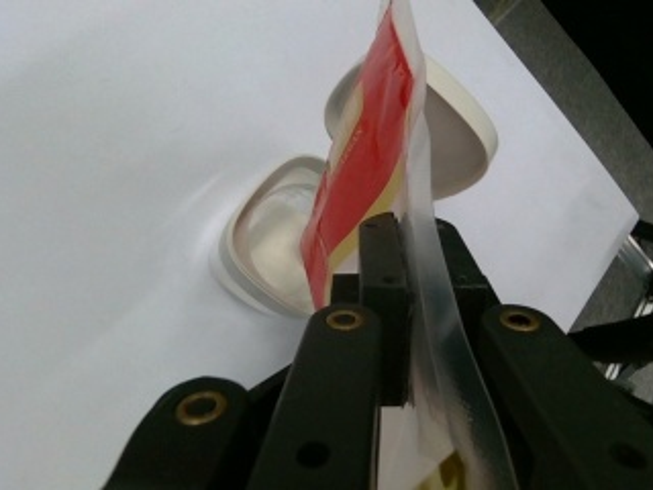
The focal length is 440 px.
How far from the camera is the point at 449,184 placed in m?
0.200

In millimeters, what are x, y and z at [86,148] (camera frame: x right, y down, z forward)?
(-152, -62, 292)

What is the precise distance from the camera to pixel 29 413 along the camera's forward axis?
26.4 centimetres

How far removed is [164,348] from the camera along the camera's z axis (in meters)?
0.290

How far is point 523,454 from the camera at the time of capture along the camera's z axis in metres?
0.062

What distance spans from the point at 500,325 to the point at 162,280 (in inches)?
10.28

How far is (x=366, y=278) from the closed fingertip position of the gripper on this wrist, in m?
0.027

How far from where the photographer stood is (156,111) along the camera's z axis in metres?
0.308

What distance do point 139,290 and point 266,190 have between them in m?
0.120

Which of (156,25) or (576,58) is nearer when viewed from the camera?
(156,25)

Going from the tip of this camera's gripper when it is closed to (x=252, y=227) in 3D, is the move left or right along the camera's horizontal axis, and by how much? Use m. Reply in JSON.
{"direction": "left", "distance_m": 0.070}

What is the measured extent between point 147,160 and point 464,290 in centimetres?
27.0

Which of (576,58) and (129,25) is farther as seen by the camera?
(576,58)

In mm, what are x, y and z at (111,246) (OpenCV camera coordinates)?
(-135, 1, 289)

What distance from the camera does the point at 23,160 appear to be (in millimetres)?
280

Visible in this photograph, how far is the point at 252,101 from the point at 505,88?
0.240m

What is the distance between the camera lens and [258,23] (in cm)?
34.0

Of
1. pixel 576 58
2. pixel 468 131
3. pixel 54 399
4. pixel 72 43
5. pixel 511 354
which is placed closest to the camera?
pixel 511 354

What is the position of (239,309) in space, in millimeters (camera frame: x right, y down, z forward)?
(-58, 44, 308)

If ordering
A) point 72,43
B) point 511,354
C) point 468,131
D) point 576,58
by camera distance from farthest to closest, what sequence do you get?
point 576,58, point 72,43, point 468,131, point 511,354

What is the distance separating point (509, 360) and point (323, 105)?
312mm

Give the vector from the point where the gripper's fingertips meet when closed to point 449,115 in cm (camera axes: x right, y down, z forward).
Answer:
(3.0, -5.3, 6.0)

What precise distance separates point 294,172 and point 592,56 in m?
1.290

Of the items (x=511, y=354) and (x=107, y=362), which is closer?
(x=511, y=354)

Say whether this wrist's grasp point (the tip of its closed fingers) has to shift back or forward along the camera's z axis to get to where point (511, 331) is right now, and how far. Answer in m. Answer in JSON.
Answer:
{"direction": "back", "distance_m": 0.040}

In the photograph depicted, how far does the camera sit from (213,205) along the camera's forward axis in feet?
1.022

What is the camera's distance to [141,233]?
0.295m
